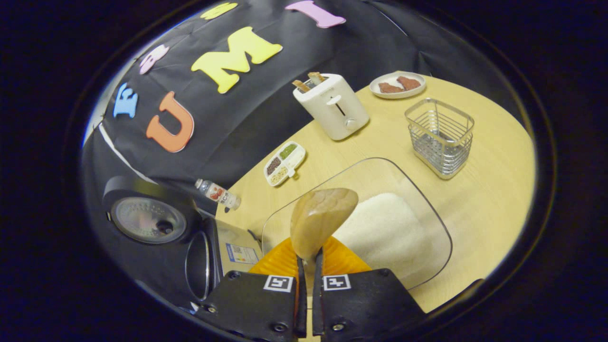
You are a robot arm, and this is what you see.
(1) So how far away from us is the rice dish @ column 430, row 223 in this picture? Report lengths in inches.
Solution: Around 6.0 inches.
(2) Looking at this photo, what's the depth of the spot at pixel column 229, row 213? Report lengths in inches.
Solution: It's 22.8 inches away.
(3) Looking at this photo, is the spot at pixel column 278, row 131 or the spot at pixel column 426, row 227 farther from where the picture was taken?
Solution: The spot at pixel column 278, row 131 lies farther out.
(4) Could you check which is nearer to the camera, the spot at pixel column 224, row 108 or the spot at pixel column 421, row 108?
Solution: the spot at pixel column 421, row 108
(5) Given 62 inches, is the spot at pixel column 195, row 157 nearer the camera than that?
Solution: Yep.
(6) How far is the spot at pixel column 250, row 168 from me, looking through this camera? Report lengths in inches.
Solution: It's 31.1 inches away.
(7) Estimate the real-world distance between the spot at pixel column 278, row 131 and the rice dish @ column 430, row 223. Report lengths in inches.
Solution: Around 27.4 inches, point to point.
